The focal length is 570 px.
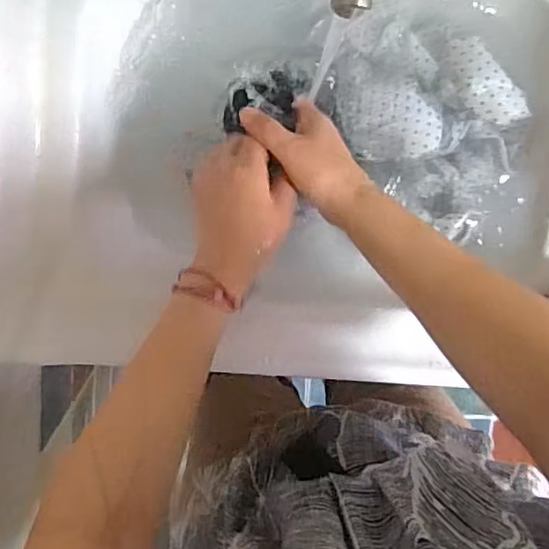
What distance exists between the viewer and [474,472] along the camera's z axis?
0.334 m

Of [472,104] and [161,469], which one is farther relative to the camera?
[472,104]

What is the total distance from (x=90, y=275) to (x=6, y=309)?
0.261 feet

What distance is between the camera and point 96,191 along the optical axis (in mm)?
523

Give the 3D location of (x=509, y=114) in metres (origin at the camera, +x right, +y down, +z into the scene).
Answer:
(0.212, -0.147, 0.514)

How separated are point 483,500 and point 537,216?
30.1 cm

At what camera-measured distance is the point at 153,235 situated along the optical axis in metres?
0.570

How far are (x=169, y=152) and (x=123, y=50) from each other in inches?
4.13

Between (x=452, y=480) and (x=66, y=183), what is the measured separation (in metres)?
0.380

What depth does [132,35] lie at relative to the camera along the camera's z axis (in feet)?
1.658

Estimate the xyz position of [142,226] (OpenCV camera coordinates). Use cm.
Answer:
(-13.3, -5.1, 56.1)

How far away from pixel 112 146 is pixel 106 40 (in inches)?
3.77

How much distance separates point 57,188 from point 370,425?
335 mm

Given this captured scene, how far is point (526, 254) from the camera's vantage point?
1.759 ft

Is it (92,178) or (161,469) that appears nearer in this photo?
(161,469)

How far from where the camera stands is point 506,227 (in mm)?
536

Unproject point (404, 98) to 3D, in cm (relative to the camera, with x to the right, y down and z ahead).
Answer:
(11.9, -16.4, 51.4)

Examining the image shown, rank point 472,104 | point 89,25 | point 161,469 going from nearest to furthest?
point 161,469 < point 89,25 < point 472,104

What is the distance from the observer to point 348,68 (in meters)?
0.523

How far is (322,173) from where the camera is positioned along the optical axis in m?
0.421

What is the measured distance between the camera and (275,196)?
42.8 cm

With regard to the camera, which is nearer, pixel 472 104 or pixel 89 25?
pixel 89 25

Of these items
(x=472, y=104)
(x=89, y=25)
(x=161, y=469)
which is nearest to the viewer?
(x=161, y=469)
